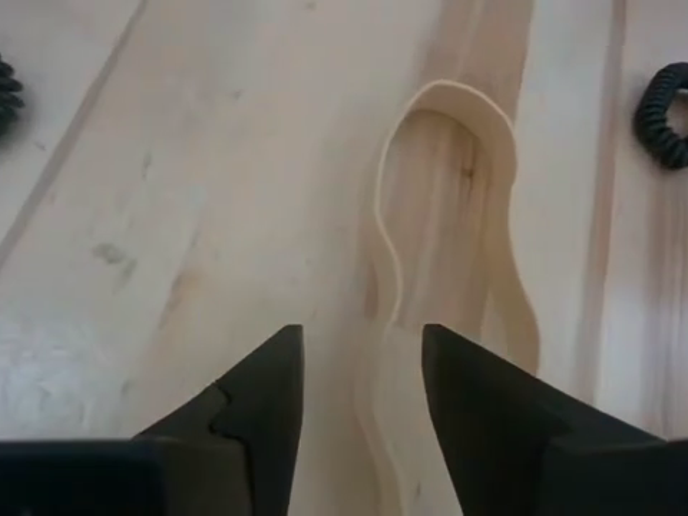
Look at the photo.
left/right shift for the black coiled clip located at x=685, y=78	Right by 14cm.
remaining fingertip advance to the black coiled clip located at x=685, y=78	11cm.
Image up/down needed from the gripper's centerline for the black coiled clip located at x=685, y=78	Up.
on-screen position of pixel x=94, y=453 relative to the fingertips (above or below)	Below.
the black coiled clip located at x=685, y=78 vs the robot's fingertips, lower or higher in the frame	Higher.
